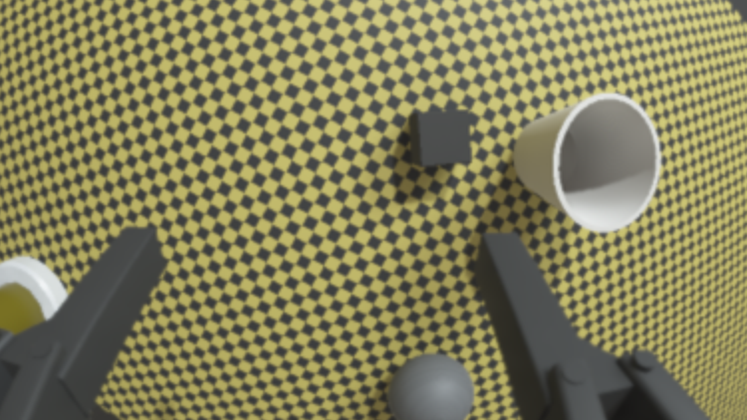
Relative to my fingertips, how far to the side is the ball in m? Answer in JSON. Use signs: + is right.
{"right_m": 0.057}
If the jaws kept going straight ahead, would they pass within 0.03 meters of the cube? Answer in JSON.
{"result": false}
Sideways adjustment for the cup in m? Answer in JSON. Use signs: + is right.
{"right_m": 0.179}
How far forward is the ball, measured from the fingertips along where the gripper points in m? Answer in JSON.
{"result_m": 0.077}
What distance is the spot at [594, 80] from the robot's fingertips in m? Answer in JSON.
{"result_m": 0.288}
Would moving the gripper 0.3 meters in its pointing direction leave it still before the cube? Answer in JSON.
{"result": false}
In the wrist-mounted camera's frame, is an up or a down shift needed to point at the ball? Answer in JSON.
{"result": "down"}
